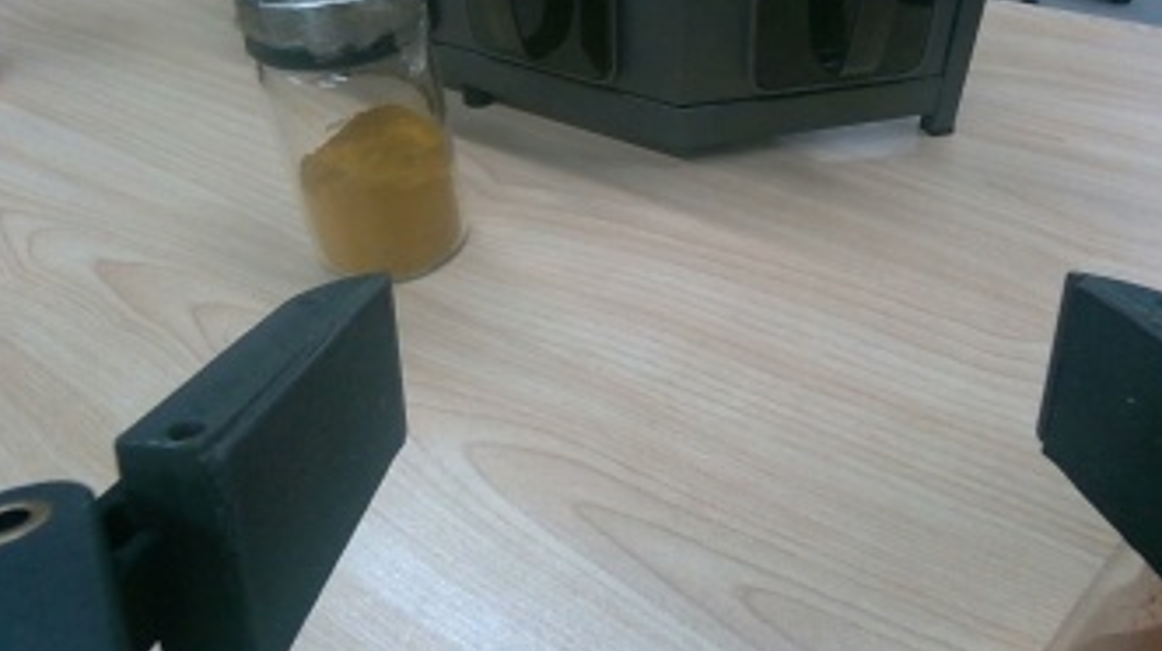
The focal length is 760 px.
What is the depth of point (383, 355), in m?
0.093
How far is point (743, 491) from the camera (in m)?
0.217
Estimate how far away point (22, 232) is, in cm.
31.2
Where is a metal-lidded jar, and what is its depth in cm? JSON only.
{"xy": [330, 15], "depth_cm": 22.5}
